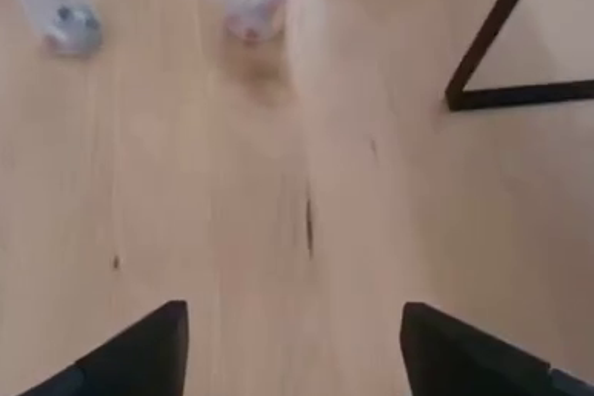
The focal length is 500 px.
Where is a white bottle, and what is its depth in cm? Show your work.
Pixel: (260, 11)
Endpoints: (225, 7), (285, 7)
Apparent size = 285 - 225 = 60 px
True size ≈ 3.3 cm
Depth = focal length · true size / apparent size = 500 · 3.3 / 60 = 27.5 cm
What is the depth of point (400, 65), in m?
0.266
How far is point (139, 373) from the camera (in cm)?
7.5
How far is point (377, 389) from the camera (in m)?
0.201
